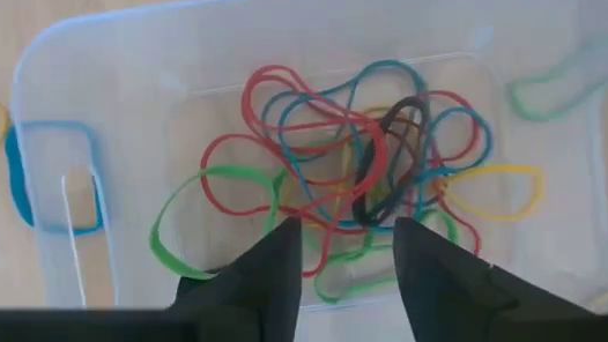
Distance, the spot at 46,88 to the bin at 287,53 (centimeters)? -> about 12.4 cm
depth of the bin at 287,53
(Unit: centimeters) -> about 19.0 cm
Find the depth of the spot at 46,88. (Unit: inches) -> about 7.6 in
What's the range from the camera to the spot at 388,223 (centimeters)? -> about 18.6 cm
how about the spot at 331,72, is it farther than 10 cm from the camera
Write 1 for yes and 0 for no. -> 1
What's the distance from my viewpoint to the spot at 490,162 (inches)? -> about 7.4 in
